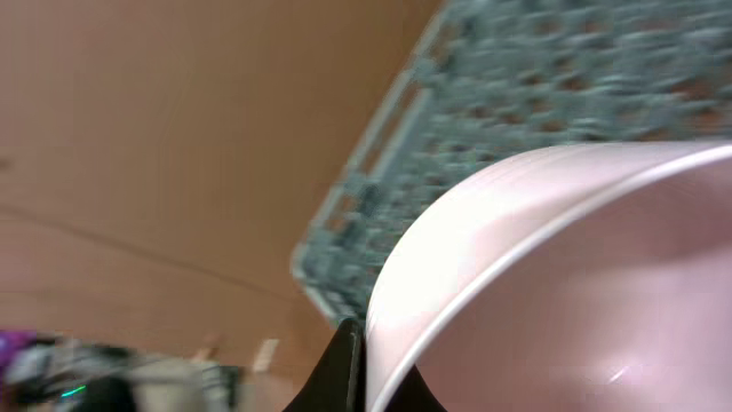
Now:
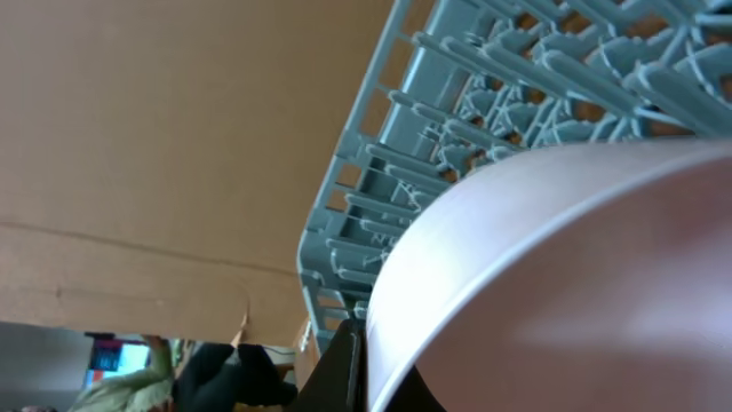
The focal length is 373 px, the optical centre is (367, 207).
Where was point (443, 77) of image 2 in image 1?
[423, 138]
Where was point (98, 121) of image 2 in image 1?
[141, 134]
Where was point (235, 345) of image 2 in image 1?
[198, 360]
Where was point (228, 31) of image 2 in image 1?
[266, 82]
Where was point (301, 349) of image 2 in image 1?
[255, 369]
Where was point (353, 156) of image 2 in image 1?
[351, 187]
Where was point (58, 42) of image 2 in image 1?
[131, 67]
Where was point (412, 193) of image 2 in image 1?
[398, 217]
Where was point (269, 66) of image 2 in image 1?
[290, 113]
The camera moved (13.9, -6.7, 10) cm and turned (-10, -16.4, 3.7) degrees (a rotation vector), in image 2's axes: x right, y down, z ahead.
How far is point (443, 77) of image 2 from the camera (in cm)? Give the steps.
Match in image 1: (423, 138)
Lens distortion: small
Without the rotation = (423, 138) rotated by (10, 16.4, -3.7) degrees = (539, 50)
Shift in x = 539 − 443 = 96 px
Pixels from centre = 539 − 367 = 172 px
Depth = (focal length × move right − pixels from centre × move ahead) ÷ shift = (373 × 13.9 − 172 × 10) ÷ 96 = (5184.7 − 1720) ÷ 96 = 3464.7 ÷ 96 = 36.1 cm
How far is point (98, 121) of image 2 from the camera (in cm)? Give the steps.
Match in image 1: (141, 134)
Lens distortion: small
Without the rotation = (141, 134) rotated by (10, 16.4, -3.7) degrees = (256, 87)
Shift in x = 256 − 98 = 158 px
Pixels from centre = 256 − 367 = -111 px
Depth = (focal length × move right − pixels from centre × move ahead) ÷ shift = (373 × 13.9 − (-111) × 10) ÷ 158 = (5184.7 − (-1110)) ÷ 158 = 6294.7 ÷ 158 = 39.8 cm
